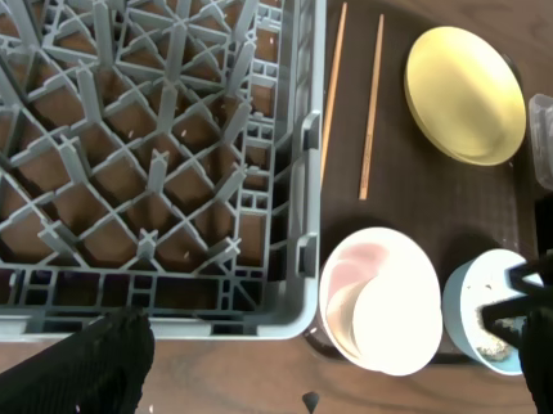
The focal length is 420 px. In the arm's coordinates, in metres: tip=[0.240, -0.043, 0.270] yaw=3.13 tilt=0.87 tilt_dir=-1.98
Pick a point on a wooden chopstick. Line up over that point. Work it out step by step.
Wooden chopstick: pixel (377, 53)
Where the gripper would land: (202, 324)
Offset right in the picture ≈ 0.181 m
Offset up in the picture ≈ 0.303 m
Picture right, in the arm's axes = (cos(yaw), sin(yaw)) = (cos(3.13), sin(3.13)) = (-1.000, 0.012)
Picture up, in the arm's axes = (-sin(yaw), cos(yaw)) = (-0.012, -1.000)
Move = offset right × picture right + offset up × picture up = 0.181 × (-1.000, 0.012) + 0.303 × (-0.012, -1.000) = (-0.185, -0.301) m
Goal = tip + move = (0.240, -0.043) + (-0.185, -0.301) = (0.055, -0.344) m
Distance to move = √((-0.185)² + (-0.301)²) = 0.353 m
Lined up already (within 0.02 m)? 0.353 ≥ 0.02, so no
